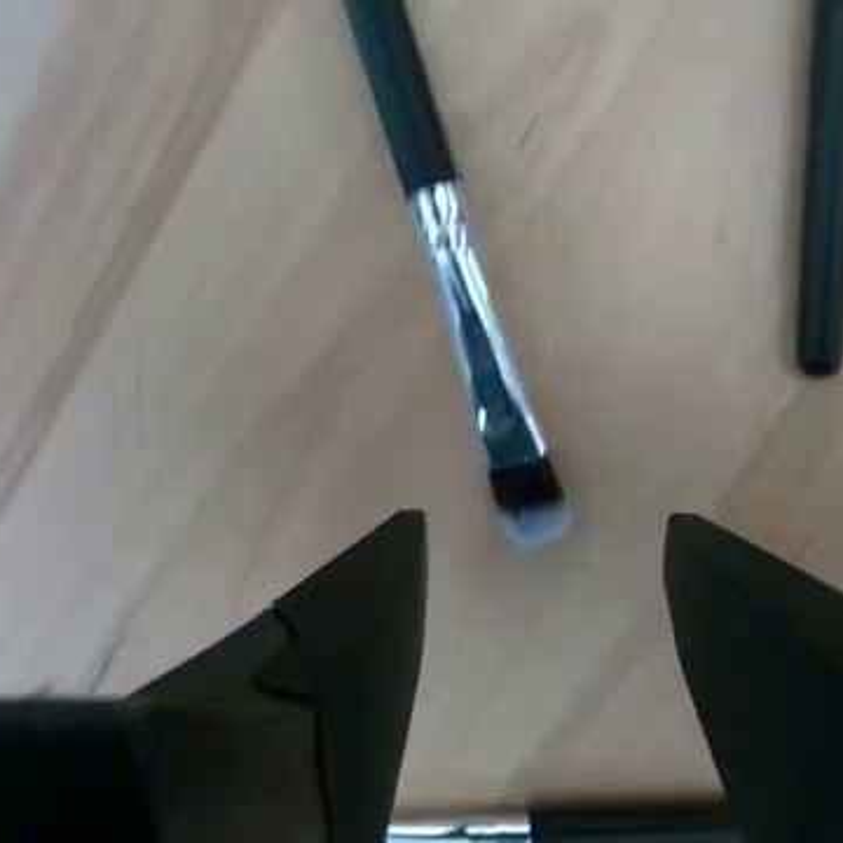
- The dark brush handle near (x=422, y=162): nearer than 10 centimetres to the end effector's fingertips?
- Yes.
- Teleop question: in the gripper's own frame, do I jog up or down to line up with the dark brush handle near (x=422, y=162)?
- Up.
